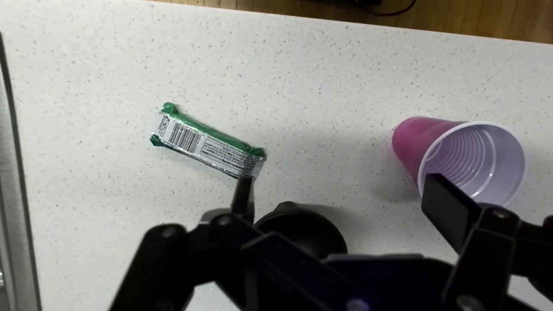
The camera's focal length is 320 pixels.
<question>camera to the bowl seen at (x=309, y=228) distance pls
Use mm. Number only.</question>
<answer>356</answer>
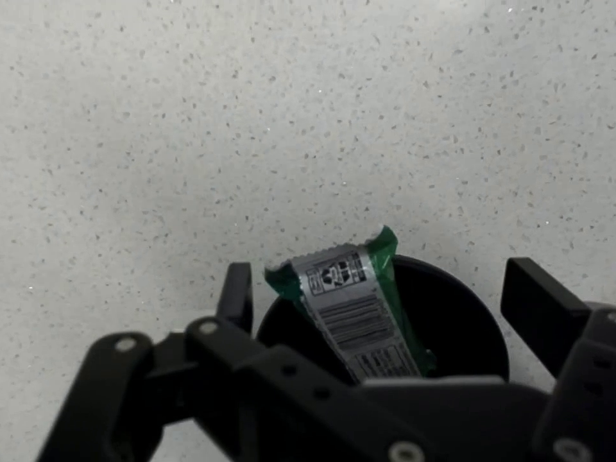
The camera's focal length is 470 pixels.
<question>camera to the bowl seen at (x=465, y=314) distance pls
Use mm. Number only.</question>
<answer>224</answer>
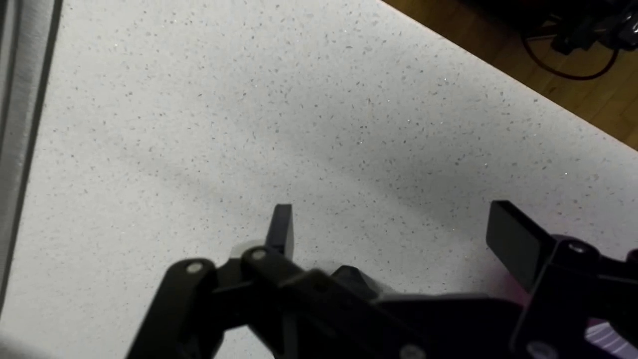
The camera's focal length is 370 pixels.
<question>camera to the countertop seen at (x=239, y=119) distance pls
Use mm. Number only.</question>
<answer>319</answer>
